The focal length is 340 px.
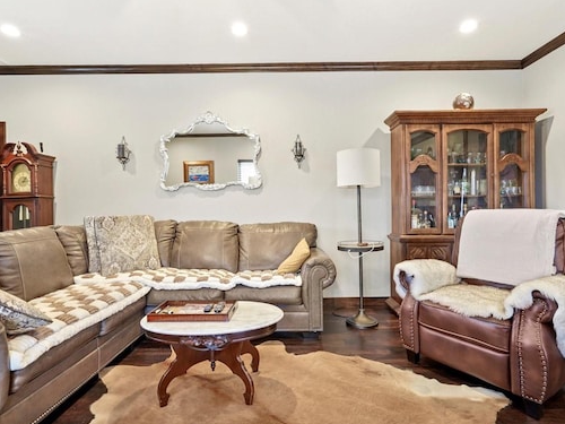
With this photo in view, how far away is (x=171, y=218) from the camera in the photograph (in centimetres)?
380

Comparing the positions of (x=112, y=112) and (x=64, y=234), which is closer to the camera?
(x=64, y=234)

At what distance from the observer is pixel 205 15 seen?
2.77m

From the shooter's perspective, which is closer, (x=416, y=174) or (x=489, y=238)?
(x=489, y=238)

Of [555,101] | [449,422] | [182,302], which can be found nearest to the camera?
[449,422]

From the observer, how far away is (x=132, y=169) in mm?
3790

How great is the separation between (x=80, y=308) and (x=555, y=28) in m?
4.37

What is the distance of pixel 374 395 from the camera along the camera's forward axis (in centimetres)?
188

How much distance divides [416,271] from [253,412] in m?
1.31

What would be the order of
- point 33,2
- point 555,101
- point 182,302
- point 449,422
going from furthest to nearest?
point 555,101
point 33,2
point 182,302
point 449,422

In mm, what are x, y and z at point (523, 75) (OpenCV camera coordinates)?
(2667, -1509, 3720)

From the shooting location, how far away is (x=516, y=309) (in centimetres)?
173

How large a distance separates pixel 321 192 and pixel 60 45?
2928mm

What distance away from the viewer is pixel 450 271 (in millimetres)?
2391

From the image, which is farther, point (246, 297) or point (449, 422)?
point (246, 297)

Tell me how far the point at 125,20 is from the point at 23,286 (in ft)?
7.15

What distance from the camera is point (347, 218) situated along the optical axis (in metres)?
3.73

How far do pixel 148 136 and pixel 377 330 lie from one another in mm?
3087

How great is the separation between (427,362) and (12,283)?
2.75m

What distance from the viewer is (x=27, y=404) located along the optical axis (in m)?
1.55

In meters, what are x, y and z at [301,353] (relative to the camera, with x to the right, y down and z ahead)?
(0.14, 1.03, 2.47)

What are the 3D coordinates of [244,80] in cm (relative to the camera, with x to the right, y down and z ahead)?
(-41, -145, 376)

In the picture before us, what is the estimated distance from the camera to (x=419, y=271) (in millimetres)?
2245
